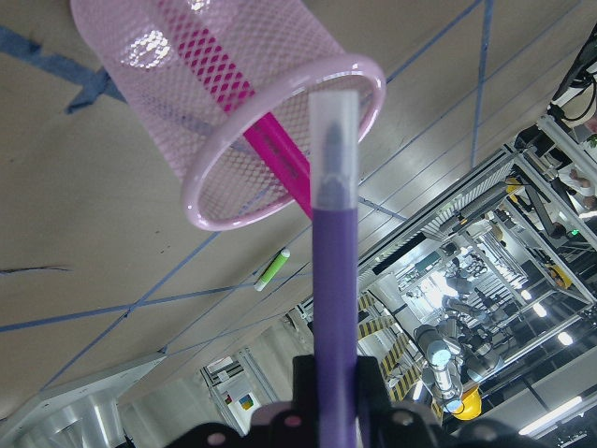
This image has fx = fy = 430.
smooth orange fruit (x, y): Not found
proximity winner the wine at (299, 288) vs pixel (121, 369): No wine in view
